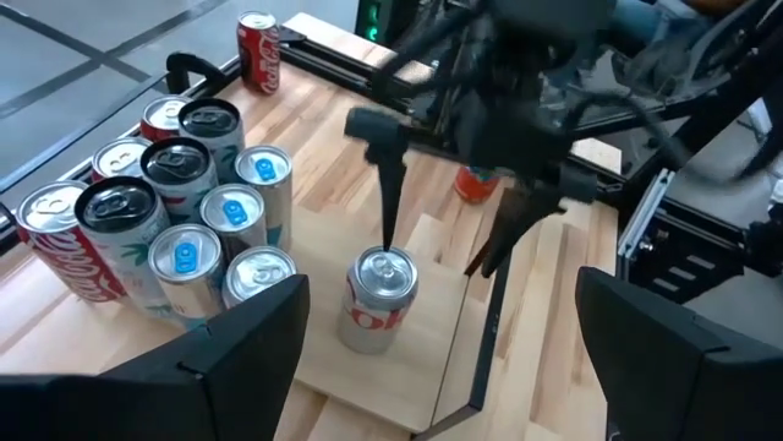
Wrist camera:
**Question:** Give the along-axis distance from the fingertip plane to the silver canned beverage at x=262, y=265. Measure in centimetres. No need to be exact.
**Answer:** Looks like 20 cm.

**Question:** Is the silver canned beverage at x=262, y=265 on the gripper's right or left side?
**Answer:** My answer: left.

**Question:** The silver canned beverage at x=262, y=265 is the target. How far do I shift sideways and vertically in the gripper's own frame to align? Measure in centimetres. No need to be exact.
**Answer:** Shift 12 cm left and 9 cm down.

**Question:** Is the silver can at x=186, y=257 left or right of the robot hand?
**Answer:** It's left for the silver can at x=186, y=257.

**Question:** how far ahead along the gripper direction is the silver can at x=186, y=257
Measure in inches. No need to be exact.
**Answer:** 7 in forward.

